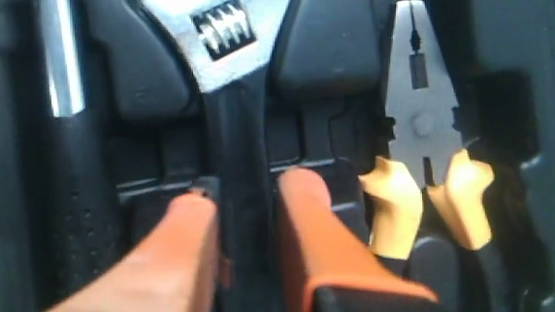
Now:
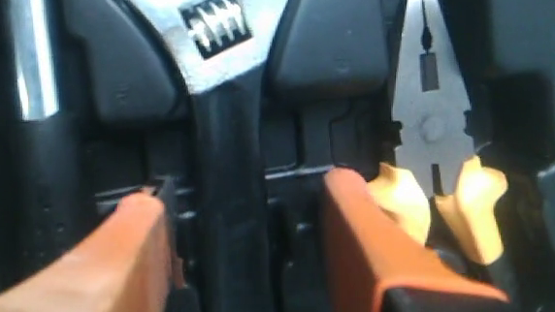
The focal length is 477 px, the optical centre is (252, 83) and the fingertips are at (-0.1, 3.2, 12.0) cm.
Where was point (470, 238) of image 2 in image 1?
[459, 226]
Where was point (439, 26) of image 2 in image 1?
[426, 29]
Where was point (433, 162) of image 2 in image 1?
[424, 155]
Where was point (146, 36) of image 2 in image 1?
[161, 40]
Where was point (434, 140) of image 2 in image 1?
[425, 134]
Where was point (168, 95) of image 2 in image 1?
[182, 94]
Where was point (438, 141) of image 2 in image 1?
[428, 136]
